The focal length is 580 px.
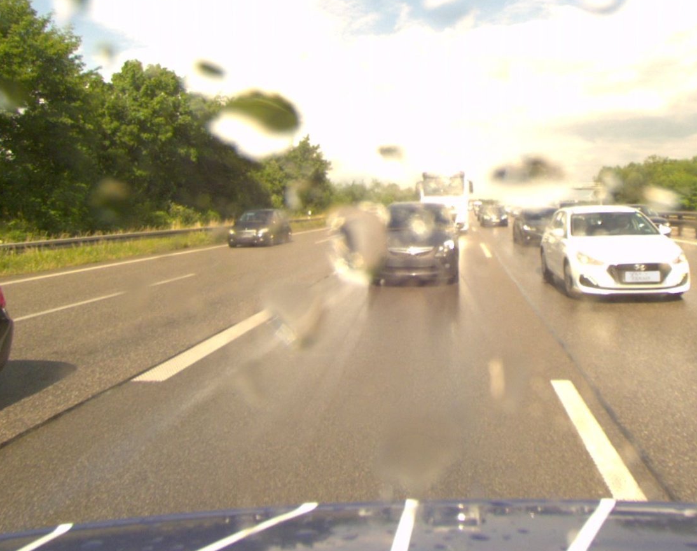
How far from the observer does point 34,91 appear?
20840mm

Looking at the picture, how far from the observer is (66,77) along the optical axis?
2135 centimetres

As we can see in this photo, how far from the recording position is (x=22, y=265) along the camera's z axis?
1703cm

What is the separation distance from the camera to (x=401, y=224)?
523 inches

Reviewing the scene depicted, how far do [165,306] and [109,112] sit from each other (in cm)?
2029

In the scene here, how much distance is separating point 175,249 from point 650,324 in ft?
66.2

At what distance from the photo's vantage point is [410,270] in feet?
36.7

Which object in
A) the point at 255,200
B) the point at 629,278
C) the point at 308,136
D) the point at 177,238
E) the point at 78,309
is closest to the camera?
the point at 629,278

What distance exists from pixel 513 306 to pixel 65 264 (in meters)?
14.4

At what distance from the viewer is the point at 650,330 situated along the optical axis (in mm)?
7097

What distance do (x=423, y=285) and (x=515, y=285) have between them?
189cm

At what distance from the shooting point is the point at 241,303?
1075 centimetres

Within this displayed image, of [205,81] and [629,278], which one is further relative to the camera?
[205,81]

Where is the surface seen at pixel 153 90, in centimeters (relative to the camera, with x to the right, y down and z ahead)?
(-968, -938, 2963)

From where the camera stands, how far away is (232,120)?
37969mm

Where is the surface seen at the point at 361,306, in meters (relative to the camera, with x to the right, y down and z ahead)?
(0.27, 0.49, 9.82)

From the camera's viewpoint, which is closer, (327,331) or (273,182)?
(327,331)

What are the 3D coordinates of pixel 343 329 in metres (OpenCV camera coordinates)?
(-0.02, 0.72, 8.10)

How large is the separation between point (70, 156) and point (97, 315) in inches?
674

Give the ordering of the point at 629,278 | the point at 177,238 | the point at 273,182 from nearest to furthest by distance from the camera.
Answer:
the point at 629,278
the point at 177,238
the point at 273,182

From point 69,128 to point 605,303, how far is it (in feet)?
70.6

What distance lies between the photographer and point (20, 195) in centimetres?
2325

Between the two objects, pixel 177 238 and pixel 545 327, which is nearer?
pixel 545 327
